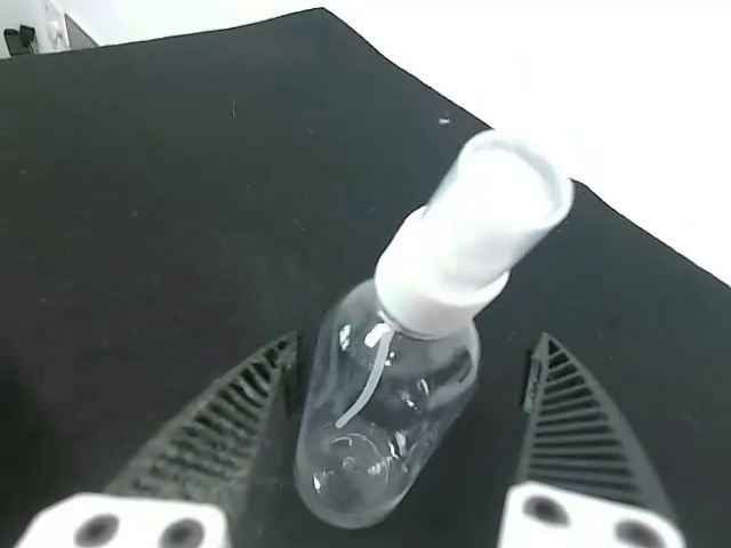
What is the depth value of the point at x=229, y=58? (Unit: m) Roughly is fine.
Approximately 0.37 metres.
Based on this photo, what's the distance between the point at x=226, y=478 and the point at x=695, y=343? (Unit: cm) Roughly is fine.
26 centimetres
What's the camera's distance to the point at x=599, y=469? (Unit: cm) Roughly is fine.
About 8 centimetres.
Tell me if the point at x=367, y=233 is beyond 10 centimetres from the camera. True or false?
true
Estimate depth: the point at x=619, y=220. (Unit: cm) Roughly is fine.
33 centimetres.
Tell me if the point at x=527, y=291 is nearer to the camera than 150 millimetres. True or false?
false
